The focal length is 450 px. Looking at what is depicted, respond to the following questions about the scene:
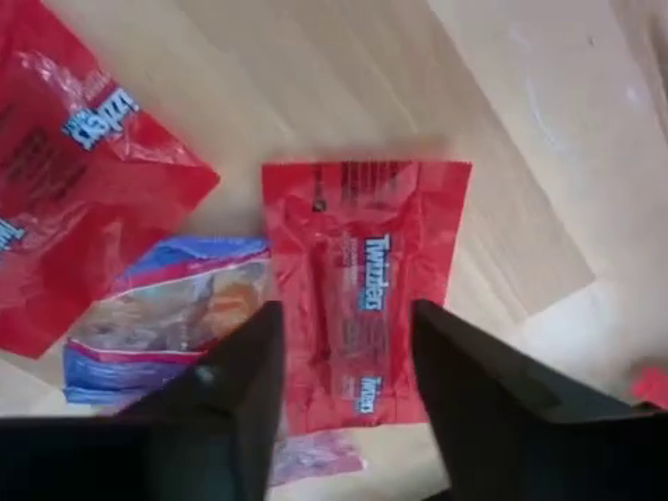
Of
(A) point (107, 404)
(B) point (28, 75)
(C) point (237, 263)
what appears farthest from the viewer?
(A) point (107, 404)

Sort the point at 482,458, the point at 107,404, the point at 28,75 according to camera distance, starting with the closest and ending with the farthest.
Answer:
the point at 482,458
the point at 28,75
the point at 107,404

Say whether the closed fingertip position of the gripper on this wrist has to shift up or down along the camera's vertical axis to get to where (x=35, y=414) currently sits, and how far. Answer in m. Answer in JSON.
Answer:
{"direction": "down", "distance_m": 0.047}

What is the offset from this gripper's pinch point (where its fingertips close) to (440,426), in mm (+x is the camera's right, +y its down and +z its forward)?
(15, 17, -18)

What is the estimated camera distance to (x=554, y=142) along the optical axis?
0.125 m

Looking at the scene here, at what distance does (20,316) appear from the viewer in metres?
0.135

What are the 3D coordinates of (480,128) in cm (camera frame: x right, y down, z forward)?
(3.9, -3.2, 12.2)

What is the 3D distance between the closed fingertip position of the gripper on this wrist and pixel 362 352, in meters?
0.048

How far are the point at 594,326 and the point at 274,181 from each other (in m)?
0.127

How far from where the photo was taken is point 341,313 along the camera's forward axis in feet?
0.477

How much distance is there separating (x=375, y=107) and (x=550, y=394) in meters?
0.079

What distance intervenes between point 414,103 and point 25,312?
129 millimetres

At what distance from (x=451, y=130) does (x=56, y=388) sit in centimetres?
16.7

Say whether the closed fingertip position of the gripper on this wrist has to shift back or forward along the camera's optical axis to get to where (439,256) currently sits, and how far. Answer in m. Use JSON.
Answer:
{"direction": "forward", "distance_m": 0.029}

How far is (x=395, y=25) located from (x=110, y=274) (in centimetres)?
10.1

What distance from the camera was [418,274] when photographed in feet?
0.459

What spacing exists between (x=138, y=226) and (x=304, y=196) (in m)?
0.046

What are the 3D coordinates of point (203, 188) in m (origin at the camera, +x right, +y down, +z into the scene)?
(-0.035, -0.017, 0.121)

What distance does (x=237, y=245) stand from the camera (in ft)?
0.431

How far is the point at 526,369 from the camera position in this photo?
73 millimetres

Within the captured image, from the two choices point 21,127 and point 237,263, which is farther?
point 237,263

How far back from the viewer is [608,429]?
0.163 ft

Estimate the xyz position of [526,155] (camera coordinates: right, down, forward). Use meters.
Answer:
(0.053, -0.026, 0.127)

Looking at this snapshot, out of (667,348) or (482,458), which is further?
(667,348)

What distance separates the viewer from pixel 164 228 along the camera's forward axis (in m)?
0.123

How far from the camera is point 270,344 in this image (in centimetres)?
8.0

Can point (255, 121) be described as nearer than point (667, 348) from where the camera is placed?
Yes
